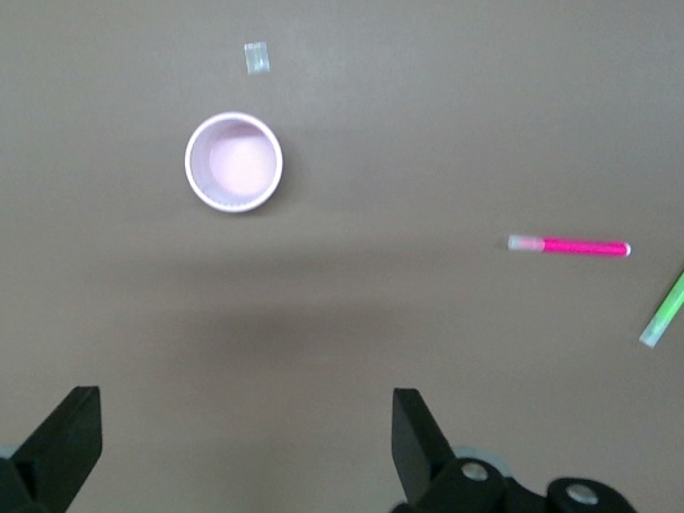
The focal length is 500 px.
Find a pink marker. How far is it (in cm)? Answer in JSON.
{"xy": [518, 244], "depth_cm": 54.9}
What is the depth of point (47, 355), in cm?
58.7
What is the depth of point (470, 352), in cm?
56.9
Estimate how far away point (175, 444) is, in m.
0.598
